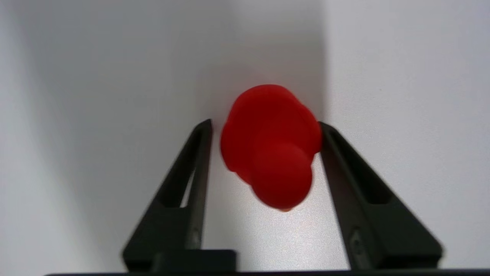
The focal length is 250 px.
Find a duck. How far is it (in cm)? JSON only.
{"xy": [271, 147], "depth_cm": 9.6}
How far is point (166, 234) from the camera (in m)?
0.073
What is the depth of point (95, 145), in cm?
13.0
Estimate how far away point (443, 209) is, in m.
0.152
